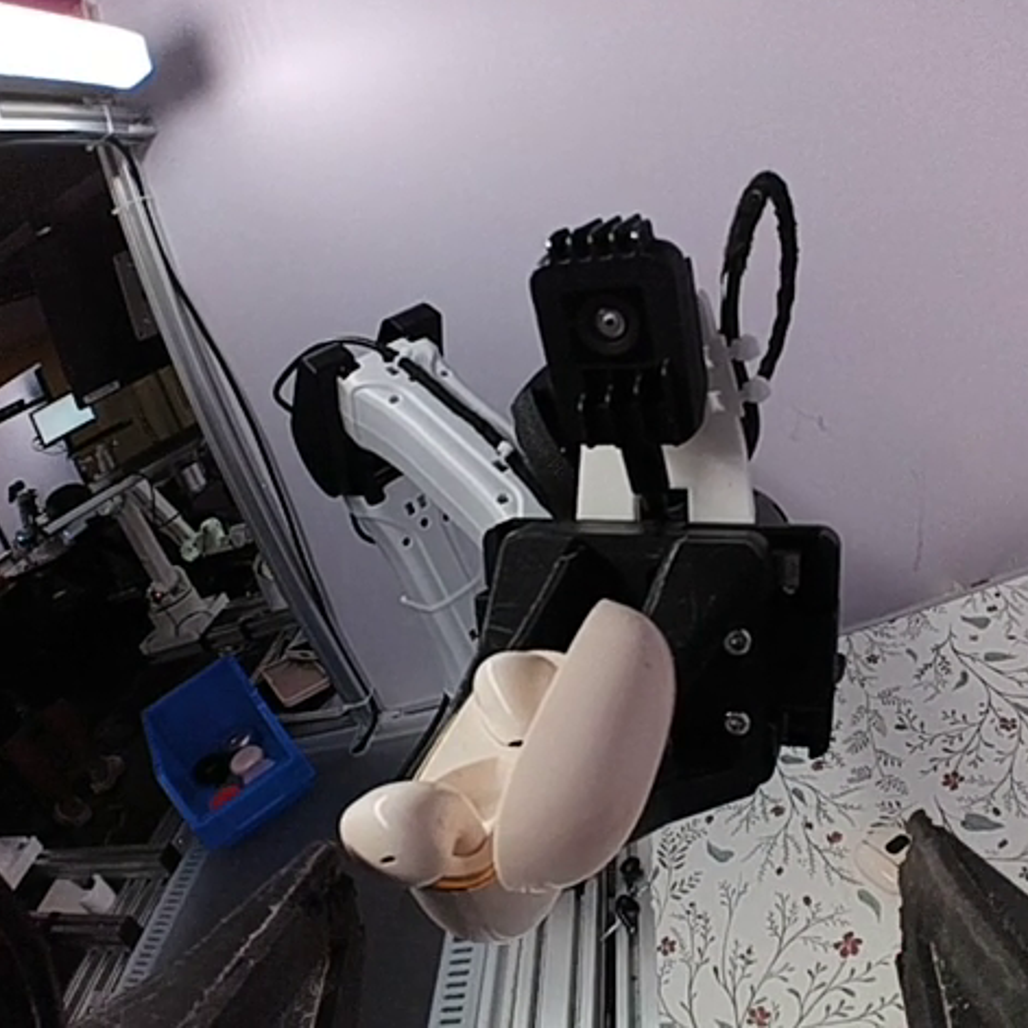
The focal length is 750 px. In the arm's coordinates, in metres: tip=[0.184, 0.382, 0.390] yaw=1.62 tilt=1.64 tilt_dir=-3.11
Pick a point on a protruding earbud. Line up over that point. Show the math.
Protruding earbud: at (413, 830)
Going straight down, the gripper lands at: (627, 881)
Offset right in the image ≈ -0.024 m
Offset up in the image ≈ -0.001 m
Image right, in the arm's axes = (cos(yaw), sin(yaw)) = (cos(1.62), sin(1.62)) = (-0.049, 0.999)
Image up, in the arm's axes = (-sin(yaw), cos(yaw)) = (-0.999, -0.049)
Move = offset right * image right + offset up * image up = -0.024 * (-0.049, 0.999) + (-0.001) * (-0.999, -0.049) = (0.002, -0.024) m
Goal = tip + move = (0.184, 0.382) + (0.002, -0.024) = (0.186, 0.358) m
Length of the move = sqrt(0.002^2 + (-0.024)^2) = 0.024 m
Already lined up (within 0.02 m)? 0.024 >= 0.02, so no
